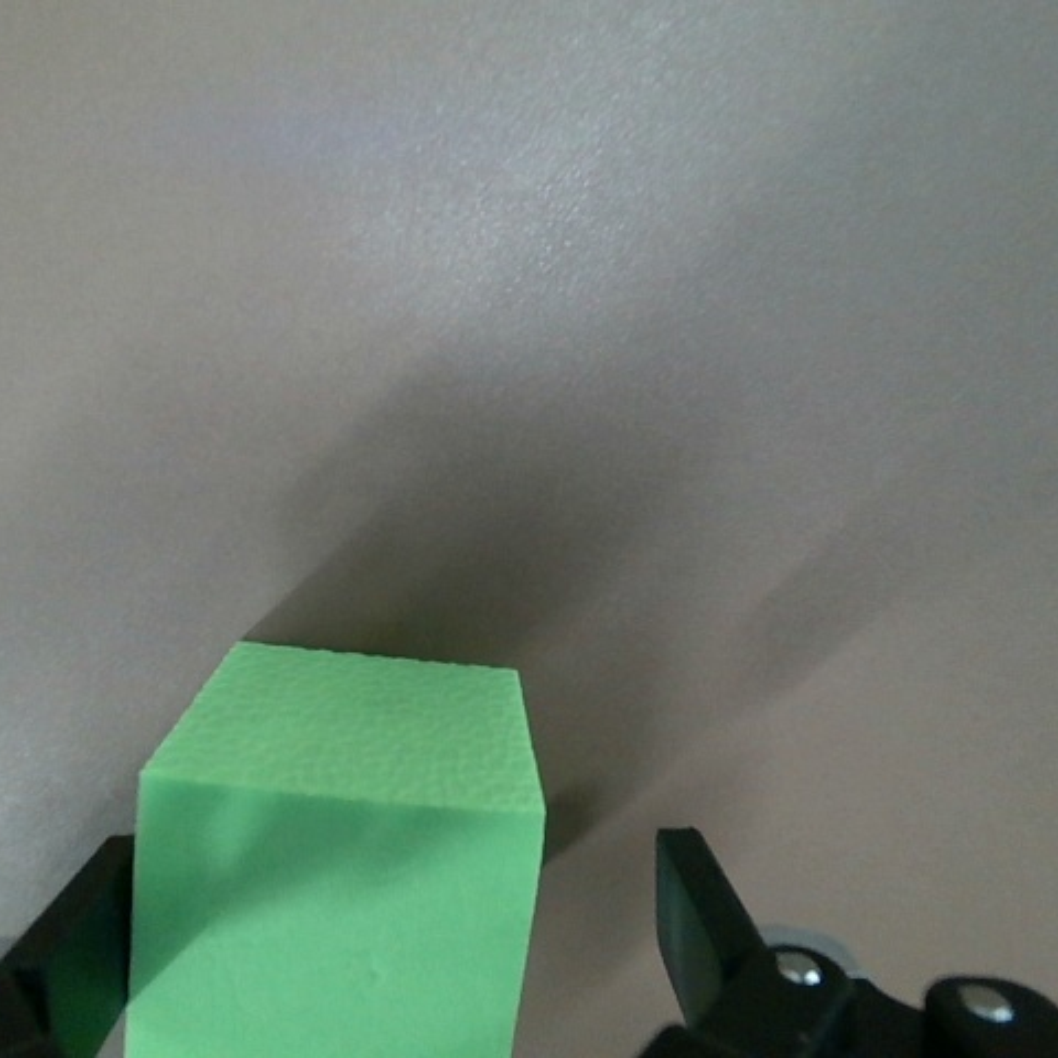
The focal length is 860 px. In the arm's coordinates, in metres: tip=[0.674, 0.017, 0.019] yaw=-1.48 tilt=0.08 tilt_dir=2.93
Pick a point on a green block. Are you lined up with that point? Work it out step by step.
Green block: pixel (338, 836)
Spot straight below the gripper: (407, 842)
Offset right in the image ≈ -0.007 m
Offset up in the image ≈ 0.022 m
Image right, in the arm's axes = (cos(yaw), sin(yaw)) = (cos(-1.48), sin(-1.48)) = (0.091, -0.996)
Image up, in the arm's axes = (-sin(yaw), cos(yaw)) = (0.996, 0.091)
Move = offset right × image right + offset up × image up = -0.007 × (0.091, -0.996) + 0.022 × (0.996, 0.091) = (0.021, 0.009) m
Target = tip + move = (0.674, 0.017) + (0.021, 0.009) = (0.695, 0.026) m
Distance to move = √(0.021² + 0.009²) = 0.023 m
Lined up (within 0.02 m)? 0.023 ≥ 0.02, so no
